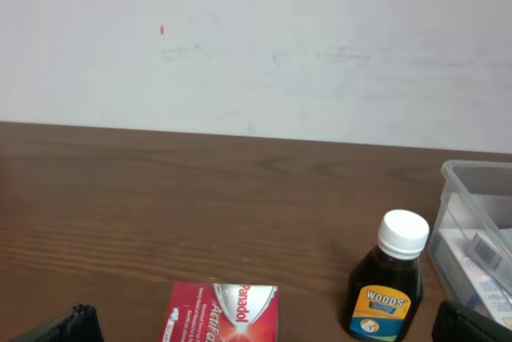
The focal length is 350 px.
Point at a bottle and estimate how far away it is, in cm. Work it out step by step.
Pixel: (384, 283)
Edges: (359, 264), (422, 292)
Span in pixels = sqrt((422 - 359)^2 + (292 - 264)^2) = 69 px
True span ≈ 4.8 cm
Distance from the camera = focal length * true span / span in pixels = 350 * 4.8 / 69 = 24.3 cm
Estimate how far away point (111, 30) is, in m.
0.552
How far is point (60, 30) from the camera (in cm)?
55.7
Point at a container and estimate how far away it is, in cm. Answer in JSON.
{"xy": [500, 195], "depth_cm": 34.8}
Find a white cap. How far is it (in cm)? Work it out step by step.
Pixel: (404, 229)
Edges: (395, 258), (410, 211)
Span in pixels = sqrt((410 - 395)^2 + (258 - 211)^2) = 49 px
True span ≈ 3.4 cm
Distance from the camera = focal length * true span / span in pixels = 350 * 3.4 / 49 = 24.3 cm
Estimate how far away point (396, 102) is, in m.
0.573
